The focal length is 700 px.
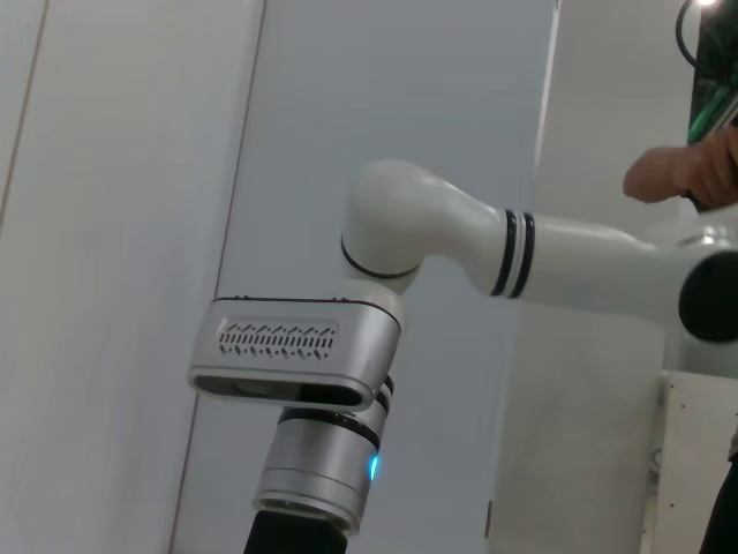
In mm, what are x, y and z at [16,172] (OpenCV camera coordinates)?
(-280, -88, 577)

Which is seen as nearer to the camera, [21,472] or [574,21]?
[21,472]

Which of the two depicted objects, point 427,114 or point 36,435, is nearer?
point 36,435

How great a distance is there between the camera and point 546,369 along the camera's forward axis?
5.600 feet

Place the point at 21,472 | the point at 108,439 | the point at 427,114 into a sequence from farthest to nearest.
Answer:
1. the point at 427,114
2. the point at 108,439
3. the point at 21,472

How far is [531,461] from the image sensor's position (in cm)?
169.2

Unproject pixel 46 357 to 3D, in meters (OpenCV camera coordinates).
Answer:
(-0.280, 0.068, 0.631)

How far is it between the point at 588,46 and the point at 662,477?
1.06 meters

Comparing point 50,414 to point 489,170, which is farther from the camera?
point 489,170

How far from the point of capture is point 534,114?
0.84m

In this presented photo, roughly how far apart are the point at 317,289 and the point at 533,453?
1006mm

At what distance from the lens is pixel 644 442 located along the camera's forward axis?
1639 mm

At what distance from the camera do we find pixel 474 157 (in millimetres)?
859

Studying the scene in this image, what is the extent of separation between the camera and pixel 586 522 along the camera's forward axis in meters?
1.65

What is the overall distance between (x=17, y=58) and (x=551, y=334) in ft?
4.58

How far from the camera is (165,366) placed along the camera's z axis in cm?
83.0

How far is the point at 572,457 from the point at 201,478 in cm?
107.0

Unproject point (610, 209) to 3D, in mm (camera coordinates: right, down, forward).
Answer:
(607, -173, 1723)

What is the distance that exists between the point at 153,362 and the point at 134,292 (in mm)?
95

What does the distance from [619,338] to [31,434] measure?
1387mm

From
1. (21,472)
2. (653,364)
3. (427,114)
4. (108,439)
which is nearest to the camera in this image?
(21,472)

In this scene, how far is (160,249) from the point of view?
796mm

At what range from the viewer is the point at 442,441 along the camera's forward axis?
2.677ft
